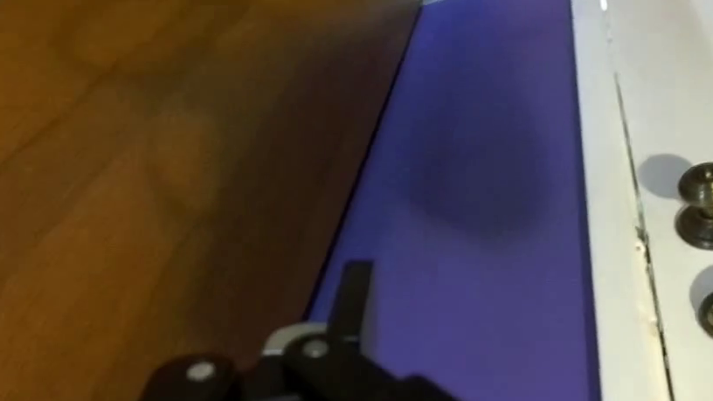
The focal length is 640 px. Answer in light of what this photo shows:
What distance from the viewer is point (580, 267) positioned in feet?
1.905

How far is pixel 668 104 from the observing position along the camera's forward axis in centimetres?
73.0

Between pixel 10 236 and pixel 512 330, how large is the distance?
378 mm

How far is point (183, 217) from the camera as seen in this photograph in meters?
0.550

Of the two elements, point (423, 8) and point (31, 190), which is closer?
point (31, 190)

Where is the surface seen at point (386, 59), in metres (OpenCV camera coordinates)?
(0.051, -0.231, 1.058)

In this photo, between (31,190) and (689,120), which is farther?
(689,120)

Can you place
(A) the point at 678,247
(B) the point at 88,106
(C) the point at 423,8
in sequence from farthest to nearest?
(C) the point at 423,8
(A) the point at 678,247
(B) the point at 88,106

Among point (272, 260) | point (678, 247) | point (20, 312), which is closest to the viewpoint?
point (20, 312)

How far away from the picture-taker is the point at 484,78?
949mm

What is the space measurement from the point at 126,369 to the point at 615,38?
76.8 centimetres

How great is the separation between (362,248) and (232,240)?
0.183 meters

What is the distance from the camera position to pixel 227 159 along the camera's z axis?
62.2cm

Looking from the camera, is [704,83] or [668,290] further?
[704,83]

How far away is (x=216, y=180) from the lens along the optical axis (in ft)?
1.967

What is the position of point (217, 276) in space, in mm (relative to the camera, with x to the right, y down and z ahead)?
(-119, 66, 571)

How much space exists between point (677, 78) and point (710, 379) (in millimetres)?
437

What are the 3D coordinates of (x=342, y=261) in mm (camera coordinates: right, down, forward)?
(-16, 70, 741)

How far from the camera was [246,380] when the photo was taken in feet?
0.386

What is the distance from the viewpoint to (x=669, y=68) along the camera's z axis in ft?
2.570

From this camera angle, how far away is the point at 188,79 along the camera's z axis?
0.594m

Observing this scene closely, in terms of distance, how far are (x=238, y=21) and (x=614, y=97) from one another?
0.452m

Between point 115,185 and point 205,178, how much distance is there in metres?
0.103
